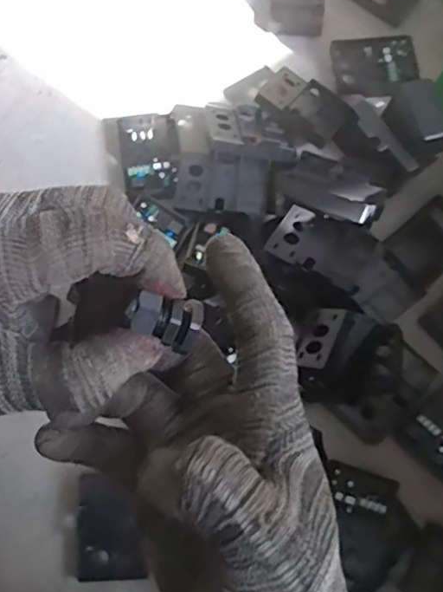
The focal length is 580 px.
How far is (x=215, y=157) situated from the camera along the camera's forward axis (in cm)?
79.6

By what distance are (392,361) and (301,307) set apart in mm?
122

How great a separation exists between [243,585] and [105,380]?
0.271ft

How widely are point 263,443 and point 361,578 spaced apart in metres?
0.53

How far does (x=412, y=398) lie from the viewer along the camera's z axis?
0.75 m

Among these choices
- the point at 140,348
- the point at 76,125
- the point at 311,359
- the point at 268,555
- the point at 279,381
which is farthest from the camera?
the point at 76,125

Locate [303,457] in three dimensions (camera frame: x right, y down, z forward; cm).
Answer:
(3.1, 6.1, 22.7)

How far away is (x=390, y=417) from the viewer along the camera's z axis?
0.74m

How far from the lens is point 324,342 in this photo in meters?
0.69

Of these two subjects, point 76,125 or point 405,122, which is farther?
point 76,125

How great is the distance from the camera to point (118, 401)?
254 millimetres

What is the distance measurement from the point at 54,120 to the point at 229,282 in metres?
0.70

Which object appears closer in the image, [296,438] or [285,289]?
[296,438]

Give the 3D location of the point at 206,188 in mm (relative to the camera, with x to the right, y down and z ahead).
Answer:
(-21, -146, 792)

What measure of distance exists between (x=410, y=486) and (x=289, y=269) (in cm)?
30.5

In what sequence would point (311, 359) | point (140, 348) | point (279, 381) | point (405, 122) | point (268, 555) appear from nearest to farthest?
point (268, 555)
point (140, 348)
point (279, 381)
point (311, 359)
point (405, 122)

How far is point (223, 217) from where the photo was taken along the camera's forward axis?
782 millimetres

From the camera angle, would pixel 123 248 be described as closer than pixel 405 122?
Yes

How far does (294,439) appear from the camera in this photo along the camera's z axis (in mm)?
230

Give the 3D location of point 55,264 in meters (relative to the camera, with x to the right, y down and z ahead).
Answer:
(-0.056, -0.011, 0.196)

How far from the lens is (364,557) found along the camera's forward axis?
67.7 cm

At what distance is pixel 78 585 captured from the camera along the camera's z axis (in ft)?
2.29

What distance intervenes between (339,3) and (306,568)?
90.6 centimetres
